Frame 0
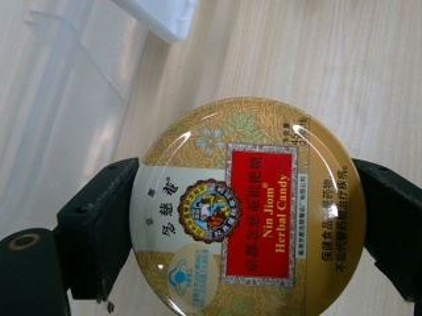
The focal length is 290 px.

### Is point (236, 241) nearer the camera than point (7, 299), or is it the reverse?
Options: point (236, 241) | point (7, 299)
point (7, 299)

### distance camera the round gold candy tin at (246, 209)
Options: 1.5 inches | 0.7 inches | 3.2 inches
3.2 inches

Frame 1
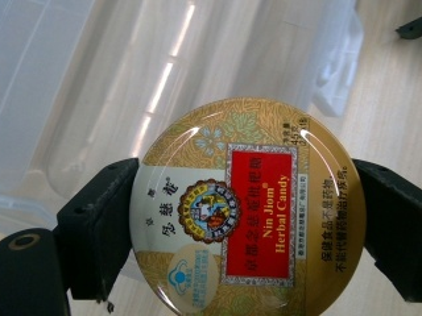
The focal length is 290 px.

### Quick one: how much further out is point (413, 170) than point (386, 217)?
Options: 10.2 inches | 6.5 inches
6.5 inches

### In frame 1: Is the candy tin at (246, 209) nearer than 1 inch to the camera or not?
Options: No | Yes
No

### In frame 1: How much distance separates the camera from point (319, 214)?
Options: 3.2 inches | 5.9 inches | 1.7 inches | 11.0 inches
3.2 inches

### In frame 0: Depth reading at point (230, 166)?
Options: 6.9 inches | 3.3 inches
3.3 inches

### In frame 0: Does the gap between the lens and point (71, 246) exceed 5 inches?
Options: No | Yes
No

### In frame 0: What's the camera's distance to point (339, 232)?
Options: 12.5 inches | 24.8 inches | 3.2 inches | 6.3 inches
3.2 inches

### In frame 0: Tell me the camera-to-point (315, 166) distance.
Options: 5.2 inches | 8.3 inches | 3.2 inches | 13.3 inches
3.2 inches

